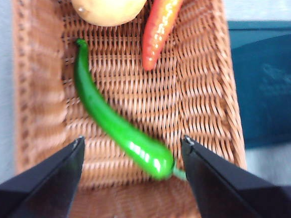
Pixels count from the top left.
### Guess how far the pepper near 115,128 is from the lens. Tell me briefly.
Somewhere near 21.6 centimetres.

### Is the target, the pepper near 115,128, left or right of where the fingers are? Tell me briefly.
Hmm, left.

